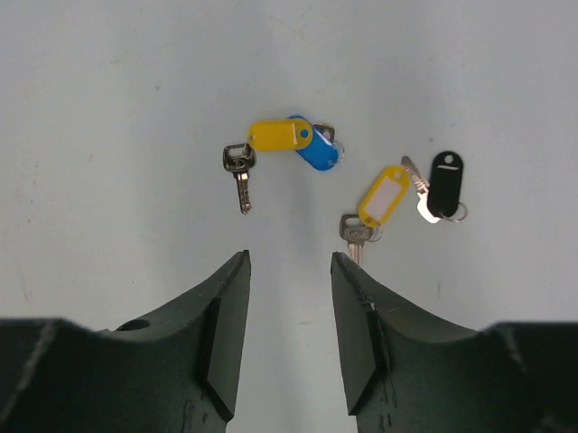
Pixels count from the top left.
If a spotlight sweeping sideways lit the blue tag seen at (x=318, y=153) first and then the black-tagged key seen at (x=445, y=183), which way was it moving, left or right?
right
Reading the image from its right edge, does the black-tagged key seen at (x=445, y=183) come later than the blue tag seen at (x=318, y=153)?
no
